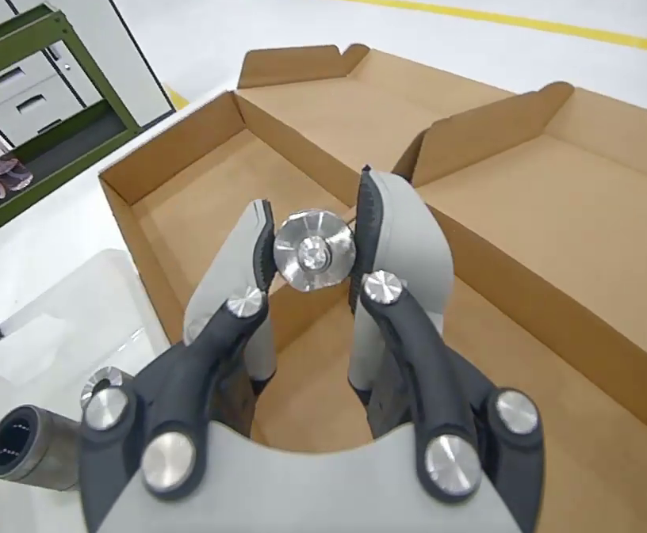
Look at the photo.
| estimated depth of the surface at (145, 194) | 20.5 inches |
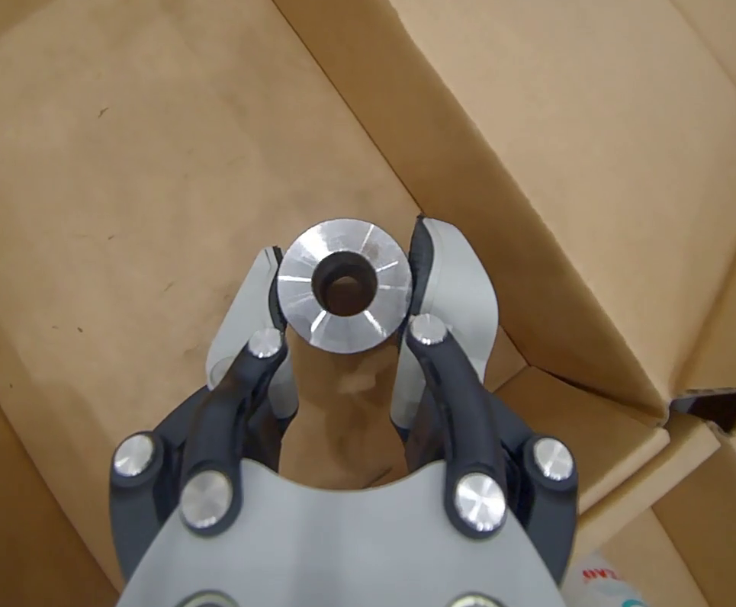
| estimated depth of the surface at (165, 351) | 6.1 inches |
